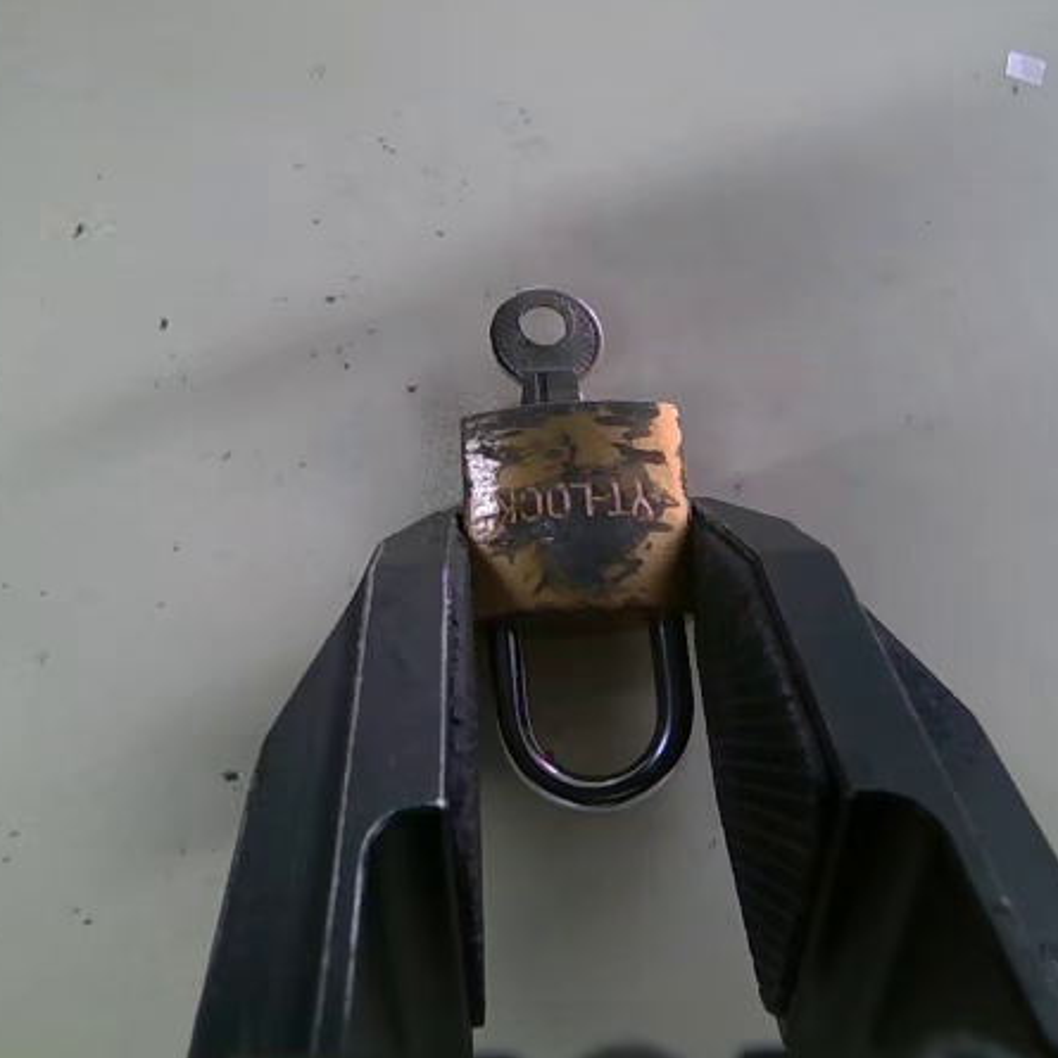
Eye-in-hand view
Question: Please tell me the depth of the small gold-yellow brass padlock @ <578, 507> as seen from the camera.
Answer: roughly 93 mm

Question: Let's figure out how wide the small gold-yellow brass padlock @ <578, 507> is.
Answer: roughly 22 mm

